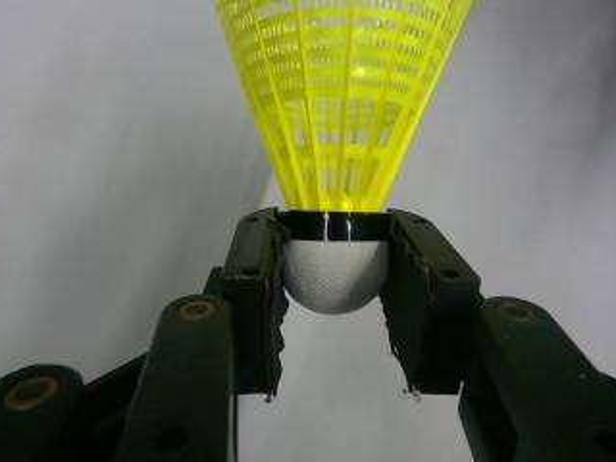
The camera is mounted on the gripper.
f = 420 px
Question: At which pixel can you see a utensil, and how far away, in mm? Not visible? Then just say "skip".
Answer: skip

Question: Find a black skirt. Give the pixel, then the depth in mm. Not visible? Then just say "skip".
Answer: skip

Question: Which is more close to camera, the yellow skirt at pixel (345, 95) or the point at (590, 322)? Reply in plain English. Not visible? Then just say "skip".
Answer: The yellow skirt at pixel (345, 95), it seems.

